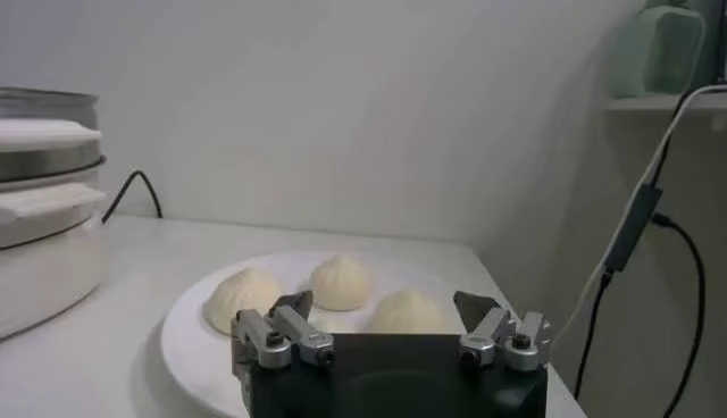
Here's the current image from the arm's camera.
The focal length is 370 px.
the spot at pixel (315, 236) distance from lens: 683 mm.
the spot at pixel (178, 94) camera depth: 635 mm.
viewer distance to the spot at pixel (710, 186): 617 mm.
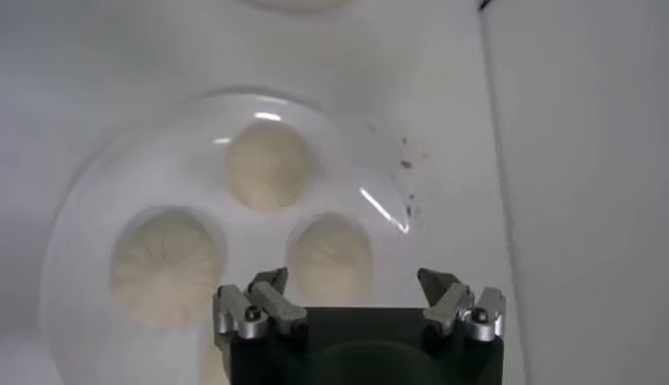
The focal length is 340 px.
the spot at pixel (619, 110) distance from lens: 326 mm.
the spot at pixel (102, 72) camera depth: 300 mm.
viewer distance to the spot at pixel (313, 142): 346 mm.
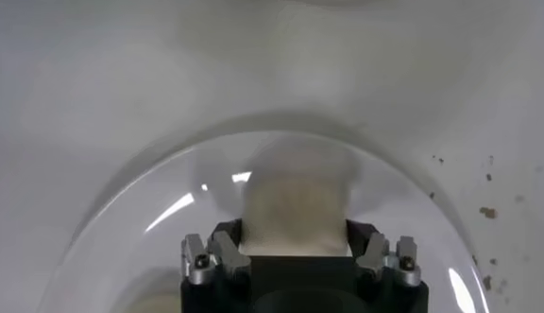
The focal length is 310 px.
the spot at pixel (219, 60) distance from lens: 256 mm.
the spot at pixel (52, 242) camera depth: 234 mm.
viewer distance to the spot at pixel (364, 77): 261 mm.
